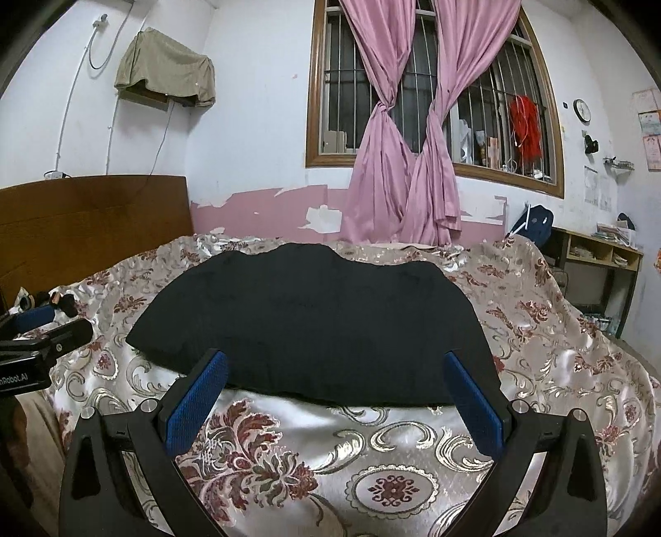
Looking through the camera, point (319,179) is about 142.2 cm away.
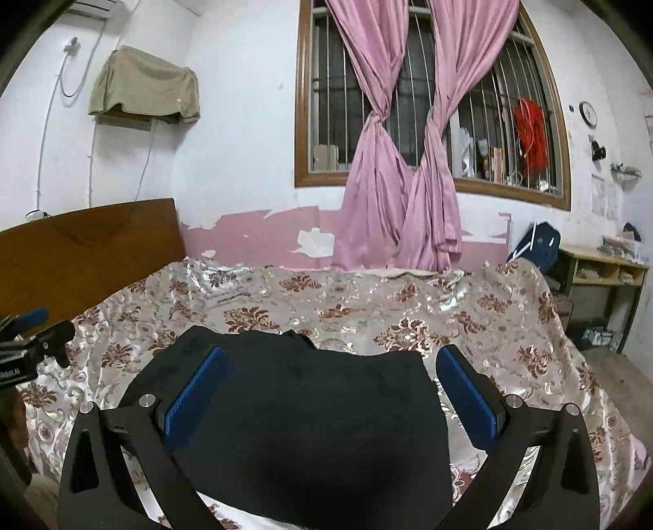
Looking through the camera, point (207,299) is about 104.6 cm away.
